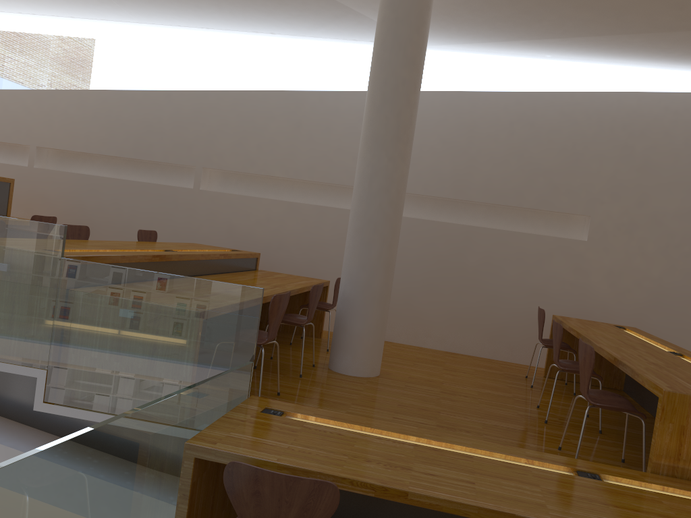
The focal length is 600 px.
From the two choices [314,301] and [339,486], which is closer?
[339,486]

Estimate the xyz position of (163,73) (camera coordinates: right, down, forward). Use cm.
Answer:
(-217, -222, 716)

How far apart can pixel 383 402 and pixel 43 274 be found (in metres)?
2.26

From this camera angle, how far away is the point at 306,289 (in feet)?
17.3

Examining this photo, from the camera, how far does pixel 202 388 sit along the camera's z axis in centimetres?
251

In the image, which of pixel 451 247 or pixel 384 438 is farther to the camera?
pixel 451 247

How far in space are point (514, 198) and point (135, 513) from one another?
5.12 metres

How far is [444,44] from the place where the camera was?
6.33 meters

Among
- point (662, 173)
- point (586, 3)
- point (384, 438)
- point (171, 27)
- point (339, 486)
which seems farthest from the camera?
point (171, 27)

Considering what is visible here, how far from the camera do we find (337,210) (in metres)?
6.67

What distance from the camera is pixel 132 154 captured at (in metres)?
7.12

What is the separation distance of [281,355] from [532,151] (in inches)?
133

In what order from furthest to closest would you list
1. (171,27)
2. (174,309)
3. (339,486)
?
(171,27) > (174,309) > (339,486)

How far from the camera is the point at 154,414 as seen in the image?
85.8 inches

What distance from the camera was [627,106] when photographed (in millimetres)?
6102

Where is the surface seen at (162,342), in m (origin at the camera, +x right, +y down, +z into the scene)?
(-0.94, 0.43, 3.07)

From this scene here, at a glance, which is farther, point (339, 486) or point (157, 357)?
point (157, 357)

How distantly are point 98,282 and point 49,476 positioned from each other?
1.57 meters

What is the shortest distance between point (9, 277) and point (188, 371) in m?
1.09

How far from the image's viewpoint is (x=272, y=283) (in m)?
5.06

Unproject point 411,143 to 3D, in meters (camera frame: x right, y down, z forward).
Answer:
(0.53, -0.93, 4.79)

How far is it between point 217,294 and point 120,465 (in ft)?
3.77

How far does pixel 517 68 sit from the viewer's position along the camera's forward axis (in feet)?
21.0
